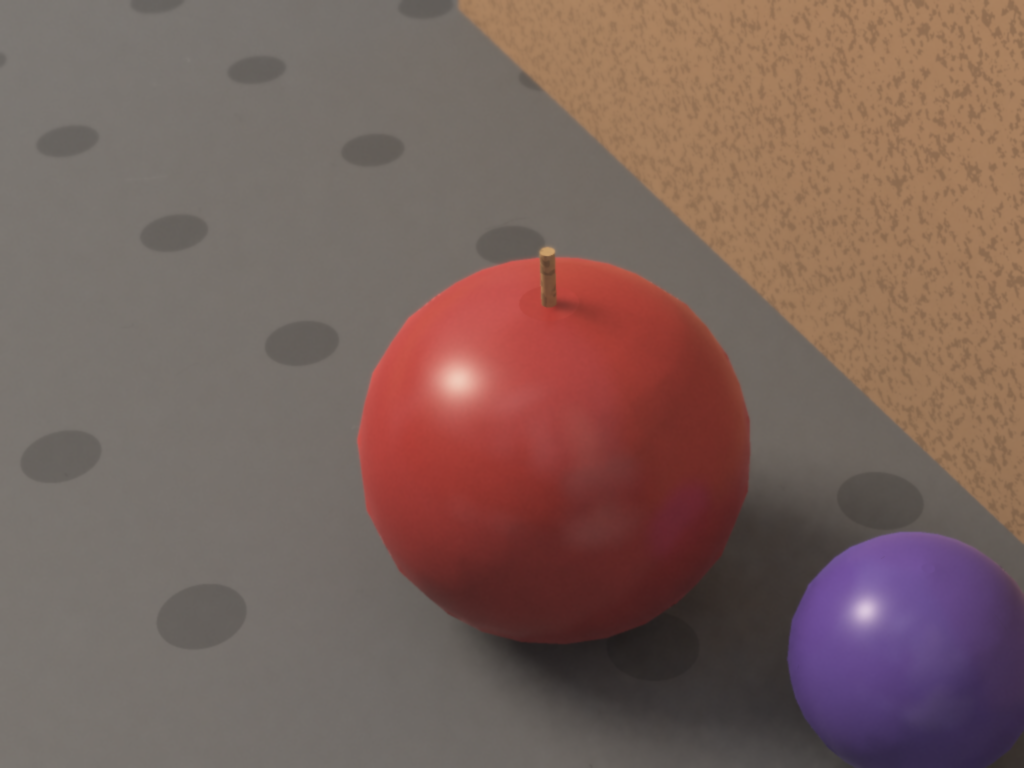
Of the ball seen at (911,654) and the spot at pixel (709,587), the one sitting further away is the spot at pixel (709,587).
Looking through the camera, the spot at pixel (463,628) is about 30.4cm away.
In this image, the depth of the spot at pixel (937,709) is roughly 24.9cm.
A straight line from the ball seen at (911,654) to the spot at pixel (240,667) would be 11.9cm long.
